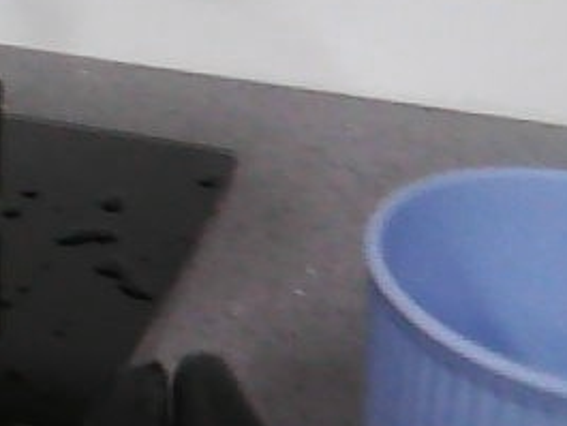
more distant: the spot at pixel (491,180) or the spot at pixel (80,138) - The spot at pixel (80,138)
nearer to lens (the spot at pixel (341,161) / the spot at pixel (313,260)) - The spot at pixel (313,260)
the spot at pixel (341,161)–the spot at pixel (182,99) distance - 95 mm
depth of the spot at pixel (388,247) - 222 mm
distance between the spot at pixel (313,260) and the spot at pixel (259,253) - 21 mm
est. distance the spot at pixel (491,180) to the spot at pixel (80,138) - 260 mm
